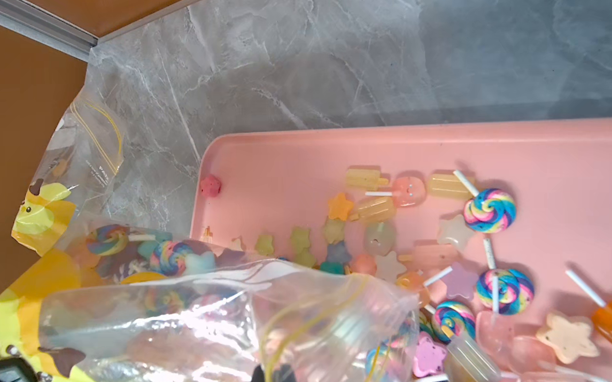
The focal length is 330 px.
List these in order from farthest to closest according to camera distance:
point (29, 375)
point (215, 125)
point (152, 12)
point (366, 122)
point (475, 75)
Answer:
1. point (152, 12)
2. point (215, 125)
3. point (366, 122)
4. point (475, 75)
5. point (29, 375)

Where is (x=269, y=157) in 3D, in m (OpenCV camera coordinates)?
(-0.036, -0.030, 0.314)

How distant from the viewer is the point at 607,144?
0.628 feet

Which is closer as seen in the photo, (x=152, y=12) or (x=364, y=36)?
(x=364, y=36)

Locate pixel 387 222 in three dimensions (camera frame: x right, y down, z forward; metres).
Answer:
(0.058, 0.021, 0.243)

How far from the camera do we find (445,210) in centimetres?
22.5

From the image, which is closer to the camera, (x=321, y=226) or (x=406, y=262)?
(x=406, y=262)

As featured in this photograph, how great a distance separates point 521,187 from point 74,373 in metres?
0.258

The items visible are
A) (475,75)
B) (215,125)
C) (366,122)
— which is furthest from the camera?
(215,125)

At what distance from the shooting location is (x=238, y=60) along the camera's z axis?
0.363 metres

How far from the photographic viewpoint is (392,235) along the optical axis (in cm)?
24.0

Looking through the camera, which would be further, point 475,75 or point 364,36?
point 364,36

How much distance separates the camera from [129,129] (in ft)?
1.547

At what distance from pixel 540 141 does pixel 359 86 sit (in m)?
0.130

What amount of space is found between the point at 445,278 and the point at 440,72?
0.135 metres

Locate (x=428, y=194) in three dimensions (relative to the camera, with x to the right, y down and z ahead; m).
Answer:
(0.082, 0.002, 0.232)

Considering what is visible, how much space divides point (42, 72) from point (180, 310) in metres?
0.671

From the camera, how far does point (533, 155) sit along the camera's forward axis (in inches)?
8.15

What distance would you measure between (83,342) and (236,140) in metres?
0.230

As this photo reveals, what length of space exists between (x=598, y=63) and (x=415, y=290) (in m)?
0.159

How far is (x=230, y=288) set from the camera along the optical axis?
0.132 m

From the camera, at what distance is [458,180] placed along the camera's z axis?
0.732ft

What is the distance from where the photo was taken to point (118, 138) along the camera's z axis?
464 mm
